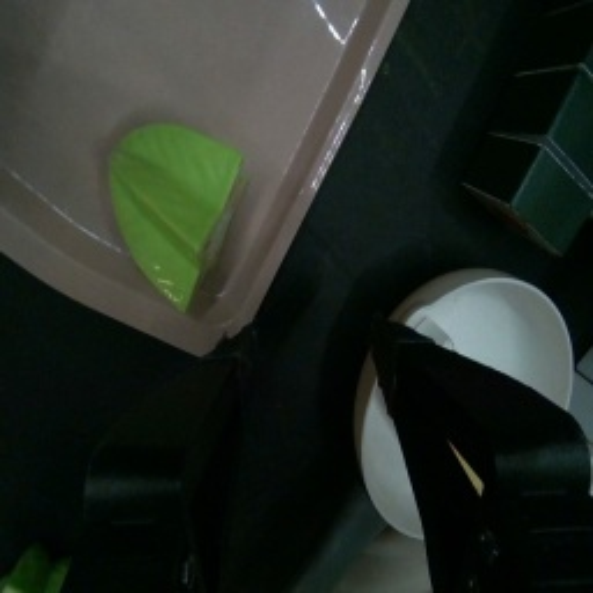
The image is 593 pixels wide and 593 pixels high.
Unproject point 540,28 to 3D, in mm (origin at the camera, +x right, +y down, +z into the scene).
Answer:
(107, -88, 159)

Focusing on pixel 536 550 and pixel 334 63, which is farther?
pixel 334 63

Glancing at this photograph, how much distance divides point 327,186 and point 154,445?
113 mm

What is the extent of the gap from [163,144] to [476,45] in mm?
136

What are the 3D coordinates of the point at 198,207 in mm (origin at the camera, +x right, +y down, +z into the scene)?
(-37, -24, 134)

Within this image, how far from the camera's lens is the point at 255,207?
154 mm

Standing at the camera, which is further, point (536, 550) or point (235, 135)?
point (235, 135)

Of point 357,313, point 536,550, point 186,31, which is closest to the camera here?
point 536,550

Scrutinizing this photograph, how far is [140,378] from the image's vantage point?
16.3 cm

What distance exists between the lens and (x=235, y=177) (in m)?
0.135

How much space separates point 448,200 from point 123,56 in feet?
0.475

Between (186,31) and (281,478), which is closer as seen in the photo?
(186,31)

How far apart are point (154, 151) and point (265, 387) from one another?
0.309 feet

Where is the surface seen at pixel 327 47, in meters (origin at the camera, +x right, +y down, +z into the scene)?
(0.012, -0.074, 0.144)

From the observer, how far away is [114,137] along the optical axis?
0.138m

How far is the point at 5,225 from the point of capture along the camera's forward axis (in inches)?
5.24

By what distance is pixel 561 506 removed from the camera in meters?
0.070

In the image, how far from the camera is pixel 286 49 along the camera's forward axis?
142 mm

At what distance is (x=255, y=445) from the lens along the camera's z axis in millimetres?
185

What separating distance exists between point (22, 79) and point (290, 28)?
98mm

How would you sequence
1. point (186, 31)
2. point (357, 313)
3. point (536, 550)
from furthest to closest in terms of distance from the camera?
point (357, 313) → point (186, 31) → point (536, 550)

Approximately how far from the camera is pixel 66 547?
17.6 cm
